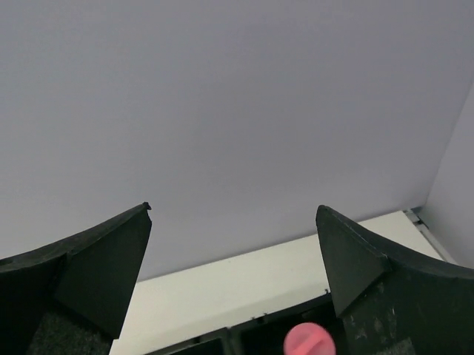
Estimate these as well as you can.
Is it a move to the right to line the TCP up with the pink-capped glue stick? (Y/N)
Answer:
Y
